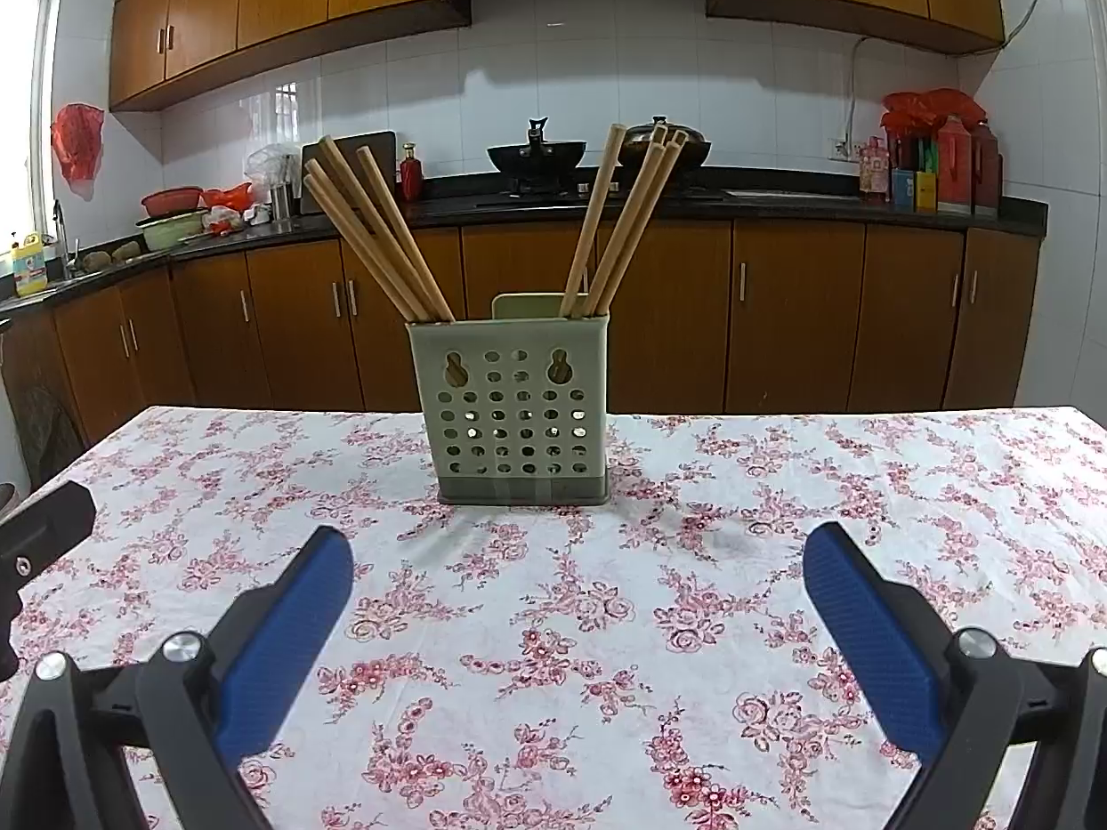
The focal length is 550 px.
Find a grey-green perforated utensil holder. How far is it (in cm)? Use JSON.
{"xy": [510, 388], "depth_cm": 36.7}
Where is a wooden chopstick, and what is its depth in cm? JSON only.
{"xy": [589, 227], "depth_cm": 29.9}
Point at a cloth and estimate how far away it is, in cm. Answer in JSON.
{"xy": [593, 729], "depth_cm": 22.2}
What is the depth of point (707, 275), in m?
1.51
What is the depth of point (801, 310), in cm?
152.4
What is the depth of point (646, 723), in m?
0.22
